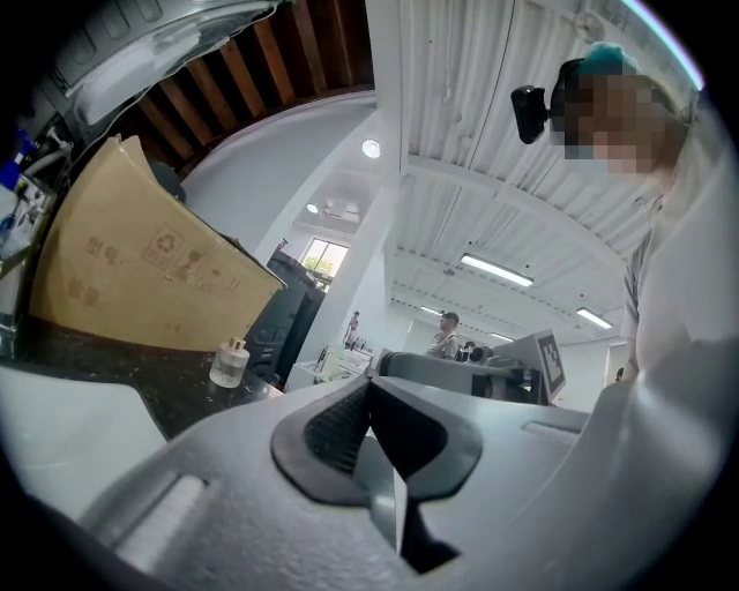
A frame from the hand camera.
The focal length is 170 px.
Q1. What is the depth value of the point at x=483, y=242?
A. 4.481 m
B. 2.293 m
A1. B

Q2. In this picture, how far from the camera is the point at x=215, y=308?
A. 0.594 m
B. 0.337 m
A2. B

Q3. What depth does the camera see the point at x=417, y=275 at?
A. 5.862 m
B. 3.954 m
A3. B

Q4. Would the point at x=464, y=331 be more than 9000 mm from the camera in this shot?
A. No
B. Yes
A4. A

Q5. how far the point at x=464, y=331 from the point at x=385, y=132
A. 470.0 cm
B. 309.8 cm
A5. A

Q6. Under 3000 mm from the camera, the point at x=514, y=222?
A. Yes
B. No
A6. A

